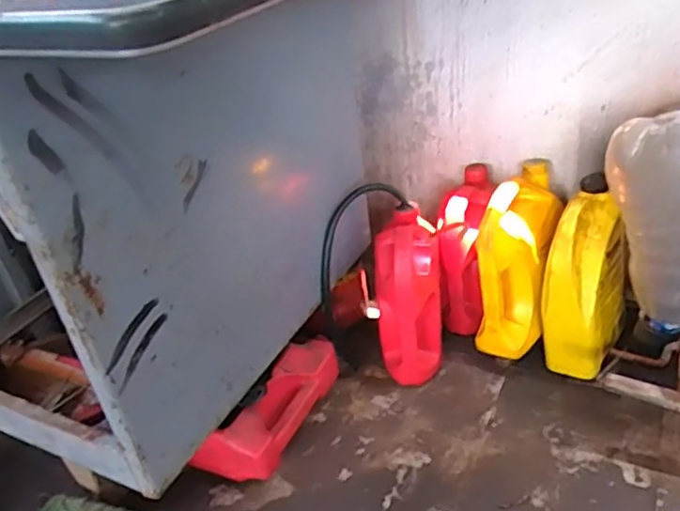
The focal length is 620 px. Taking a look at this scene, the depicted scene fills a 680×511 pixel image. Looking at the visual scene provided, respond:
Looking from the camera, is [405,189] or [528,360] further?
[405,189]

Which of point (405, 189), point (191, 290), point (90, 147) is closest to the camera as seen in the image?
point (90, 147)

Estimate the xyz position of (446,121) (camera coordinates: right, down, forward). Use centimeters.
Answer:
(20.6, -25.8, 120.2)

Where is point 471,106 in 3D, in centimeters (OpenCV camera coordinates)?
(24.5, -27.6, 115.7)

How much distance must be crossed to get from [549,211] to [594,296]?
0.18 m

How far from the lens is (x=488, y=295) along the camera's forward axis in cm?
110.6

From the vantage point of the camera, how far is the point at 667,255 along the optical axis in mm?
878

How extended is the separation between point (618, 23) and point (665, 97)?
0.14 m

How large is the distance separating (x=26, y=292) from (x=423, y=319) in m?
0.69

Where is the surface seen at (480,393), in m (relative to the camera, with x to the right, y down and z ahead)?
(0.252, 0.247, 1.120)

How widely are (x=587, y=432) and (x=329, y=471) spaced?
1.409 feet

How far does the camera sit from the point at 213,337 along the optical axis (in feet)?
2.80

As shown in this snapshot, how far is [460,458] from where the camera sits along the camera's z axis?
1009 mm

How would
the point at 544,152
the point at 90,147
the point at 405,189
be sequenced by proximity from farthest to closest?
the point at 405,189
the point at 544,152
the point at 90,147

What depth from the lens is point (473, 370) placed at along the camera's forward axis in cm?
116.7

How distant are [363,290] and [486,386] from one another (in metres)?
0.32

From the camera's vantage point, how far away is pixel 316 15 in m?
0.95

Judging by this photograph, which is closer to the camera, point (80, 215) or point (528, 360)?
point (80, 215)

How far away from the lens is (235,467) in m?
0.96

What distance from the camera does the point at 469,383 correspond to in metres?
1.14

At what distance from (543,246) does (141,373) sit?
72.4cm

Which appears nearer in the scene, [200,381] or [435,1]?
[200,381]

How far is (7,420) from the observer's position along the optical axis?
0.87 m
